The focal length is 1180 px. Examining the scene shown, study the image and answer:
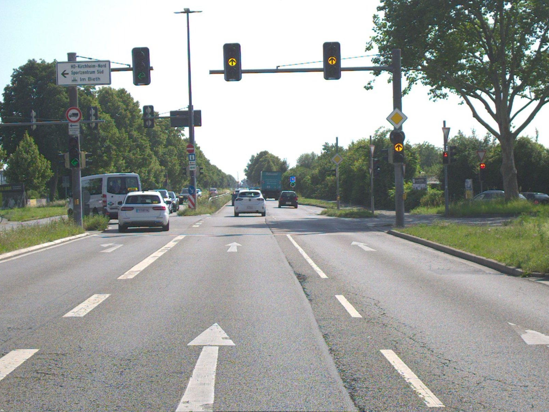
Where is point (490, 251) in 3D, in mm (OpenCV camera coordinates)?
(4658, 982, 25393)

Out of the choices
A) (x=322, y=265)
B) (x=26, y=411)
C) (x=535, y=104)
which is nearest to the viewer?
(x=26, y=411)

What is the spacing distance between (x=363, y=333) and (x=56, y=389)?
448 cm

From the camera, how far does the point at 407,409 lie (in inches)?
327

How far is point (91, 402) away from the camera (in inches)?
341

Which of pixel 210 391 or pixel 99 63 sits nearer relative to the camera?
pixel 210 391

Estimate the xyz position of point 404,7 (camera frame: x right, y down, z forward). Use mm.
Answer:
(6134, -9355, 55697)

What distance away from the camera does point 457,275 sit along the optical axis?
823 inches

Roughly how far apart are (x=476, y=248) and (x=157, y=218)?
17.3 metres

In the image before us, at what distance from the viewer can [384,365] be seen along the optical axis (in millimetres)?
10370

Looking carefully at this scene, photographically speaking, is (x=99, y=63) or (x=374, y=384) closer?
(x=374, y=384)

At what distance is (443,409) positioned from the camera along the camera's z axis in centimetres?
836

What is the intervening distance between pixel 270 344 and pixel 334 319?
2.32 m

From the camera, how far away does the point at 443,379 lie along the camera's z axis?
31.6 feet

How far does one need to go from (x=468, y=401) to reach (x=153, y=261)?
16639mm

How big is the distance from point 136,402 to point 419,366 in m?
2.92

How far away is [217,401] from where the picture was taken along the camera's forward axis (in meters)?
8.61

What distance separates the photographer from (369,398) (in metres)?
8.86

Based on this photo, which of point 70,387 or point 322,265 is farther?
point 322,265

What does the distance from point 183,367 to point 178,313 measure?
4.47m

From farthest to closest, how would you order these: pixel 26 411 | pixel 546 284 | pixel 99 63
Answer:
1. pixel 99 63
2. pixel 546 284
3. pixel 26 411

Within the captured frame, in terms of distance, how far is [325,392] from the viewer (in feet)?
29.6

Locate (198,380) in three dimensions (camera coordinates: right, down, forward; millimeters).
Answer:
(-623, 1421, 9639)
